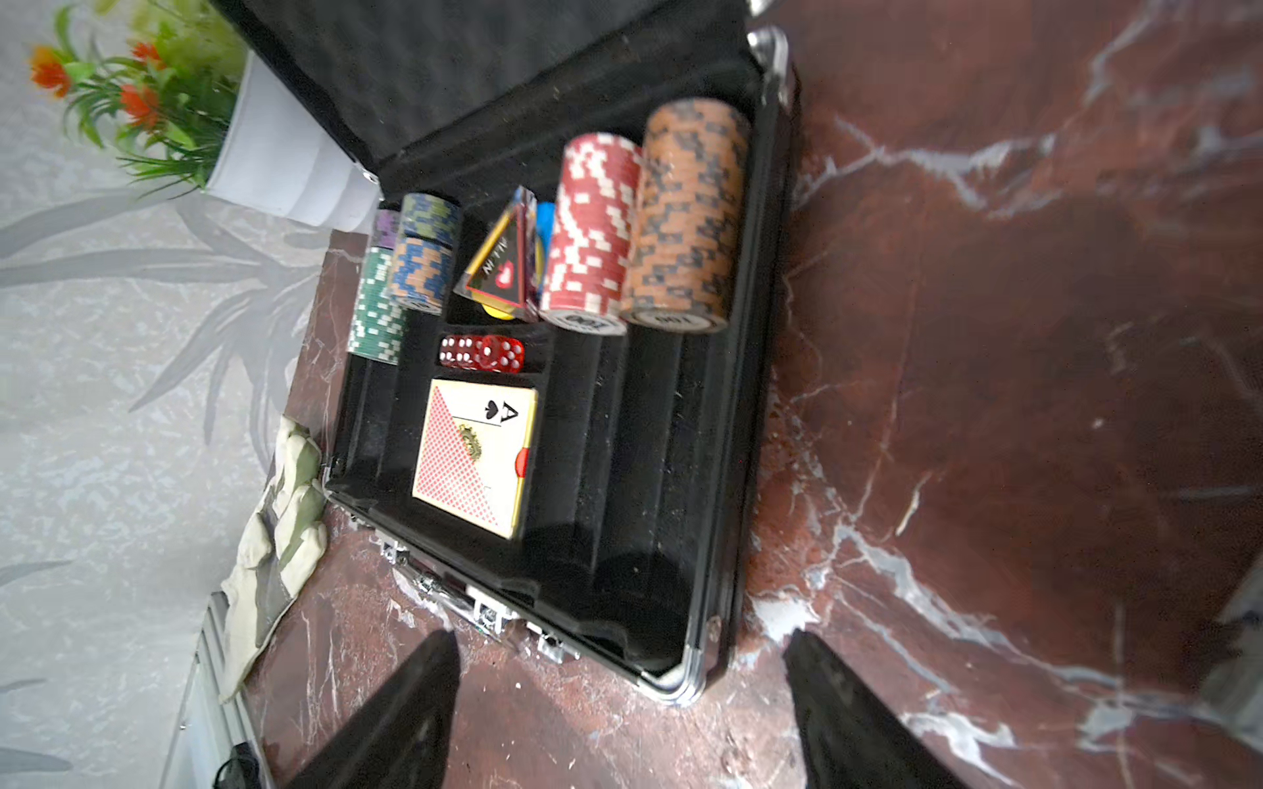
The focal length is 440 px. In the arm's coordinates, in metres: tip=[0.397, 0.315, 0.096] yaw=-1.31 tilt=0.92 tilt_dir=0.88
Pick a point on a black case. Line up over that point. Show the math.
Black case: pixel (616, 571)
Going straight down, the gripper lands at: (719, 613)
Error right in the picture ≈ -0.052 m
Error up in the picture ≈ 0.007 m
Picture right, in the arm's axes = (cos(yaw), sin(yaw)) = (cos(-1.31), sin(-1.31)) = (0.258, -0.966)
Picture up, in the arm's axes = (-sin(yaw), cos(yaw)) = (0.966, 0.258)
Move = error right · picture right + error up · picture up = -0.052 · (0.258, -0.966) + 0.007 · (0.966, 0.258) = (-0.007, 0.052) m
Target = tip + move = (0.397, 0.315) + (-0.007, 0.052) = (0.390, 0.367) m
Distance to move = √((-0.007)² + 0.052²) = 0.052 m
Lined up to begin with (within 0.02 m)? 0.052 ≥ 0.02, so no
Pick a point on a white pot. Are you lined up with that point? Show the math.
White pot: pixel (283, 168)
Going straight down, the gripper lands at: (719, 613)
Error right in the picture ≈ -0.299 m
Error up in the picture ≈ 0.254 m
Picture right, in the arm's axes = (cos(yaw), sin(yaw)) = (cos(-1.31), sin(-1.31)) = (0.258, -0.966)
Picture up, in the arm's axes = (-sin(yaw), cos(yaw)) = (0.966, 0.258)
Move = error right · picture right + error up · picture up = -0.299 · (0.258, -0.966) + 0.254 · (0.966, 0.258) = (0.168, 0.354) m
Target = tip + move = (0.397, 0.315) + (0.168, 0.354) = (0.565, 0.669) m
Distance to move = √(0.168² + 0.354²) = 0.392 m
Lined up (within 0.02 m)? 0.392 ≥ 0.02, so no
